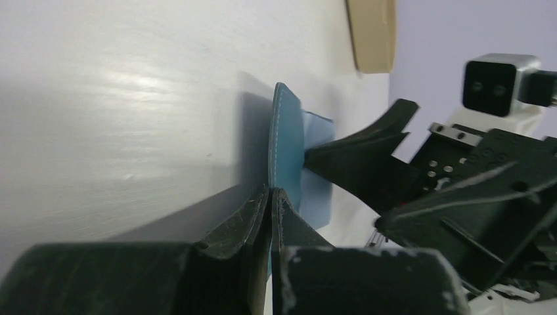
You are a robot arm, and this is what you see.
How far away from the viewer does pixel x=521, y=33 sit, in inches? Approximately 23.3 inches.
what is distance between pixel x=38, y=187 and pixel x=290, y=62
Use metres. Approximately 0.174 metres.
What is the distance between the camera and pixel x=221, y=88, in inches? Approximately 5.6 inches.
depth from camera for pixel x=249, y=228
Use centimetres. Approximately 9.0 centimetres.
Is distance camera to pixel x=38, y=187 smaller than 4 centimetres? No.
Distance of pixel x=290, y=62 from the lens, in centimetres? Approximately 21.2 centimetres.
